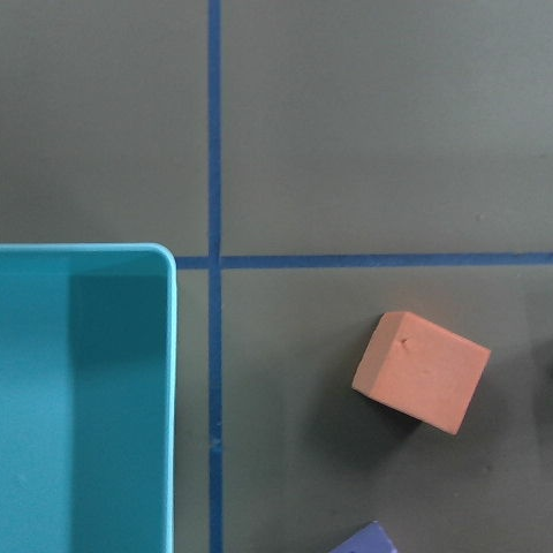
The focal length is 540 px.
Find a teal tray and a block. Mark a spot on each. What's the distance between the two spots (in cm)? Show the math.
Teal tray: pixel (28, 356), depth ≈ 39.9 cm
Block: pixel (419, 369), depth ≈ 35.3 cm
Gap in the image plane ≈ 27.7 cm
Depth gap = 39.9 − 35.3 = 4.6 cm
Total distance = √(gap in the image plane² + depth gap²) = √(27.7² + 4.6²) = 28.1 cm
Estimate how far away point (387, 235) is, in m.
0.417
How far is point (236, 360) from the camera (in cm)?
40.7
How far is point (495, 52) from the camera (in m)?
0.428
